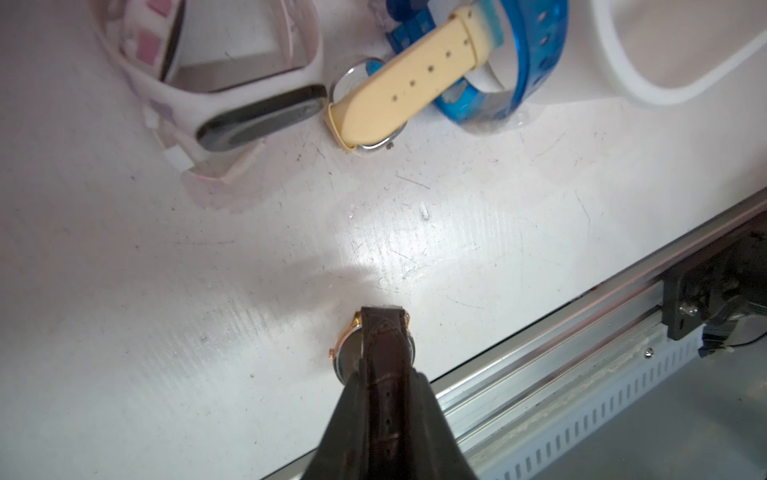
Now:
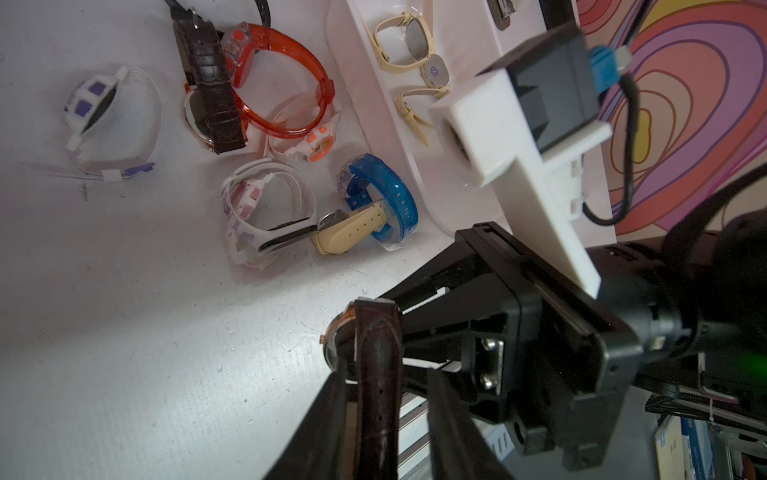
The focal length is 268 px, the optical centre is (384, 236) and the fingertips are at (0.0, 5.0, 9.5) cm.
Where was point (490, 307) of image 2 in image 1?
out of view
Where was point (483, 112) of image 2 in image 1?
out of view
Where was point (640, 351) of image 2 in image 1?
out of view
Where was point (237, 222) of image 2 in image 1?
[129, 78]
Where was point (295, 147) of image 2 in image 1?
out of view
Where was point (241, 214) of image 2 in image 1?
[139, 57]
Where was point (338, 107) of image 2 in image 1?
out of view
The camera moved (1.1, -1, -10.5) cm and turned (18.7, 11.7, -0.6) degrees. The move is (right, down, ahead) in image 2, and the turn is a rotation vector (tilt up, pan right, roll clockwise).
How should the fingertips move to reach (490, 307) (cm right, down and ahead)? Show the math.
In image 1: out of view, so can't triangulate
Estimated depth ≈ 11.6 cm
Right of the camera ≈ 4.6 cm
Down from the camera ≈ 2.9 cm
From the fingertips = (right, down, depth) - fingertips = (4.6, 2.9, 11.6) - (0.0, 5.0, 9.5) = (4.6, -2.1, 2.1) cm
Between the fingers? no
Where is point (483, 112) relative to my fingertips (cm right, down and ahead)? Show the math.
In image 1: out of view, so can't triangulate
Estimated depth ≈ 9.1 cm
Right of the camera ≈ 3.4 cm
Down from the camera ≈ -3.9 cm
From the fingertips = (right, down, depth) - fingertips = (3.4, -3.9, 9.1) - (0.0, 5.0, 9.5) = (3.4, -8.9, -0.4) cm
Between the fingers? no
